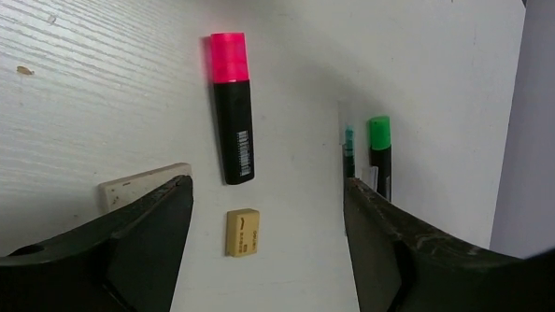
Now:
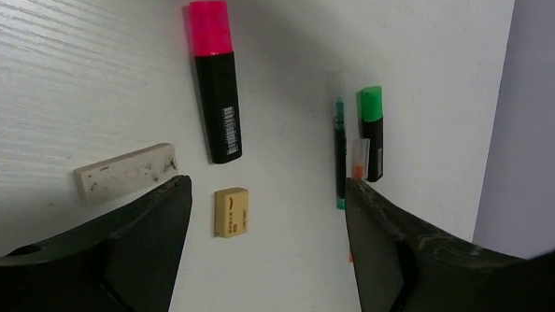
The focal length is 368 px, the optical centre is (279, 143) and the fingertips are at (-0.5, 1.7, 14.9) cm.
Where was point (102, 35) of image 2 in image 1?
[131, 62]
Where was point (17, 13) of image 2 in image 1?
[60, 41]
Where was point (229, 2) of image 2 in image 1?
[246, 35]
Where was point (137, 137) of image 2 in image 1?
[158, 157]
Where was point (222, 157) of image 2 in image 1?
[235, 178]
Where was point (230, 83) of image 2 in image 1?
[245, 109]
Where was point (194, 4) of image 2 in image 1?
[215, 35]
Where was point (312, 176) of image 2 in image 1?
[321, 202]
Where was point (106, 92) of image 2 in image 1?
[132, 113]
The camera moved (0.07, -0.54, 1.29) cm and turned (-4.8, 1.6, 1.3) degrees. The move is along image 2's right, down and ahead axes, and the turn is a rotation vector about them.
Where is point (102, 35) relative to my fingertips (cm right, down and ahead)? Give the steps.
Same point in image 1: (131, 62)
Lens distortion: small, but the parallax is too slight for a reliable depth
Depth by eye ≈ 19.3 cm
Right of the camera ≈ -9.4 cm
Down from the camera ≈ -5.8 cm
From the fingertips = (right, down, depth) - fingertips = (-9.4, -5.8, 19.3) - (-0.5, 1.7, 14.9) = (-8.9, -7.5, 4.4) cm
Between the fingers? no
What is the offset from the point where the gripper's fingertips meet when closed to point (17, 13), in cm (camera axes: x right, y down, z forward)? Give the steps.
Same point in image 1: (60, 41)
Lens distortion: small
Corrected for the turn = (60, 41) rotated by (4.8, -1.6, -1.3) degrees = (37, 10)
Parallax in x = 37 - 17 = 20 px
Pixels from centre = 37 - 279 = -242 px
Depth = (focal length × move right - pixels from centre × move ahead) / parallax = (368 × 0.07 - (-242) × 1.29) / 20 = (25.76 - (-312.18)) / 20 = 337.94 / 20 = 16.9 cm
Right of the camera ≈ -12.2 cm
Down from the camera ≈ -6.1 cm
From the fingertips = (right, down, depth) - fingertips = (-12.2, -6.1, 16.9) - (-0.5, 1.7, 14.9) = (-11.7, -7.8, 2.0) cm
Between the fingers? no
